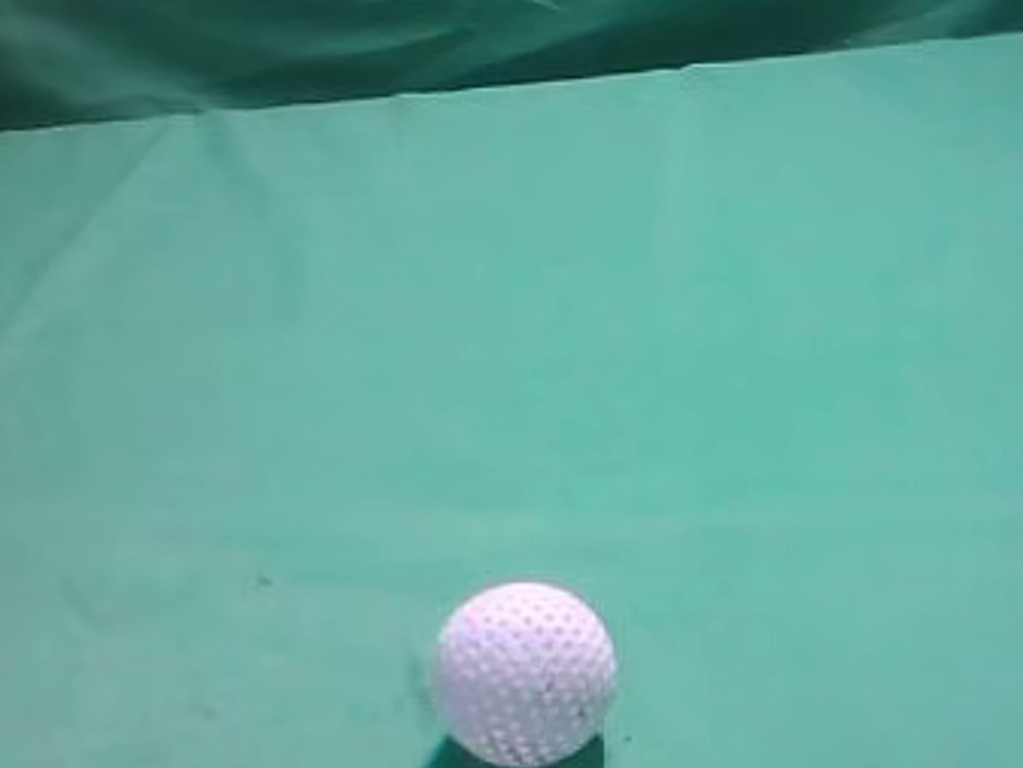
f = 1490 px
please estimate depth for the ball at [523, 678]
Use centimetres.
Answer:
30.7
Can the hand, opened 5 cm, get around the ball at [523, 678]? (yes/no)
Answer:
Yes.
